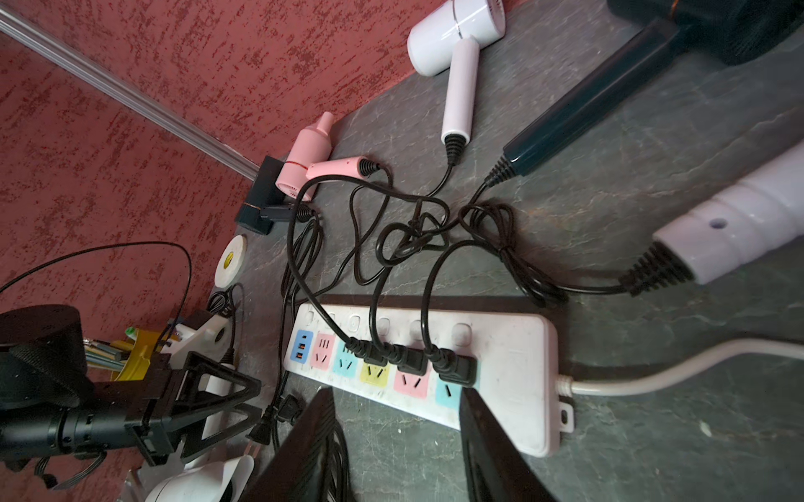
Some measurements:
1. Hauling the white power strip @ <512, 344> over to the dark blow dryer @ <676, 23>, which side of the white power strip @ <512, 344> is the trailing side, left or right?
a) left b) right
a) left
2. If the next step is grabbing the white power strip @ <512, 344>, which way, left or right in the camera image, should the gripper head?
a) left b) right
b) right
